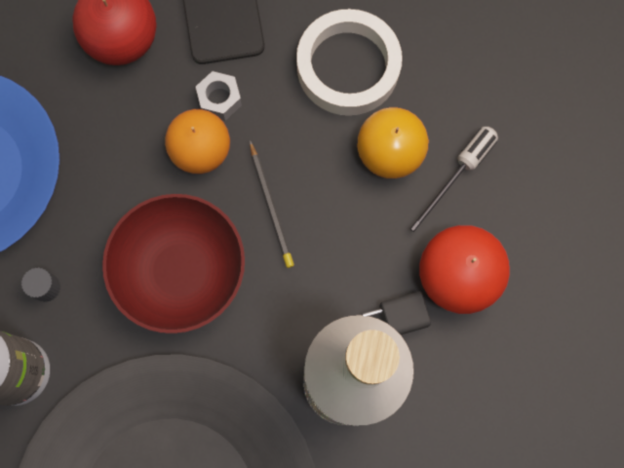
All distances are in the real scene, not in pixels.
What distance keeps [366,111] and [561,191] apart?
20.4cm

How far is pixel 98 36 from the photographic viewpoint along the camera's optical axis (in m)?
0.770

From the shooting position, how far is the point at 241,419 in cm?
74.6

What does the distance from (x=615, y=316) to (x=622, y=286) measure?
3.0cm

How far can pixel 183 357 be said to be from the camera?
751 millimetres

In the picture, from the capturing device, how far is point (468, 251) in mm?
719

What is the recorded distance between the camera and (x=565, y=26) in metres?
0.847

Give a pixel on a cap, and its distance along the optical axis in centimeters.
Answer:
(41,285), 75.1 centimeters

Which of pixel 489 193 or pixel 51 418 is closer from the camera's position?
pixel 51 418

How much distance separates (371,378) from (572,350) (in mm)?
371

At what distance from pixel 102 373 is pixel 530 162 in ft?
1.478

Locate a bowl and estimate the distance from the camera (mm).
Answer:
(174, 263), 783 mm

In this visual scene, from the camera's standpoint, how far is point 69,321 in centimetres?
77.4

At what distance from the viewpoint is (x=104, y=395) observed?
0.746 metres

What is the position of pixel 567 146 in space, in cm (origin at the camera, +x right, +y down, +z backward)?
(25.1, -8.6, -81.8)

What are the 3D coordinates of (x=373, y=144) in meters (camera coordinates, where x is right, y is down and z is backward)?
(0.056, -0.081, -0.759)

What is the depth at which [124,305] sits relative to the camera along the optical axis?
2.444ft

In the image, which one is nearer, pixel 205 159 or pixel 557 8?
pixel 205 159

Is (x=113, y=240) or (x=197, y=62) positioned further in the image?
(x=197, y=62)
